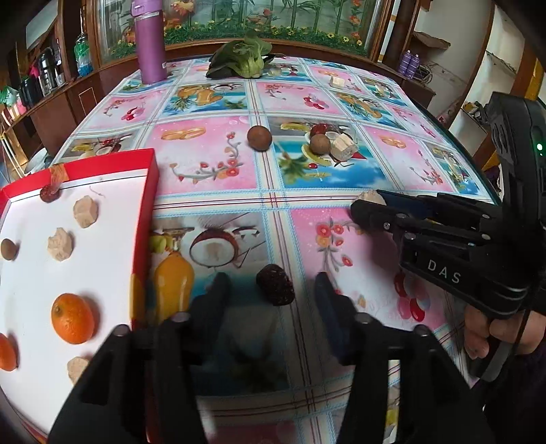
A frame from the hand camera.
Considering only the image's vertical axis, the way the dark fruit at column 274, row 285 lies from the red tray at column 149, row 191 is down.
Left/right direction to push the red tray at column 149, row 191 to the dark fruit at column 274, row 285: right.
